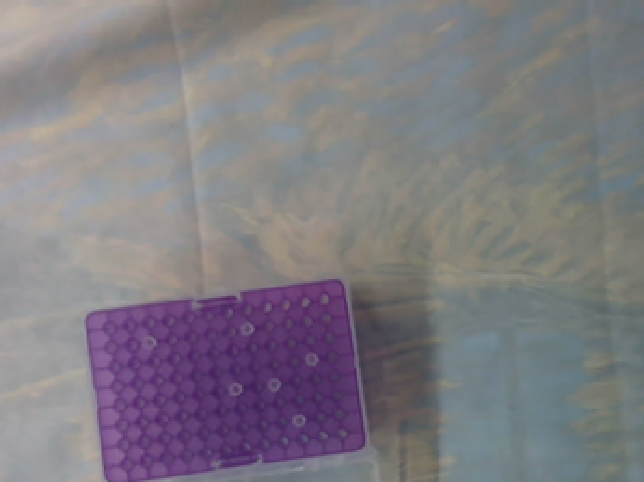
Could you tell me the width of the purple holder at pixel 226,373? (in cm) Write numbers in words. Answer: Eight centimetres.
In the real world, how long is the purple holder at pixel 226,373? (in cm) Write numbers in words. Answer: Twelve centimetres.
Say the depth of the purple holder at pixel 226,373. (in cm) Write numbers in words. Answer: Thirty-eight centimetres.
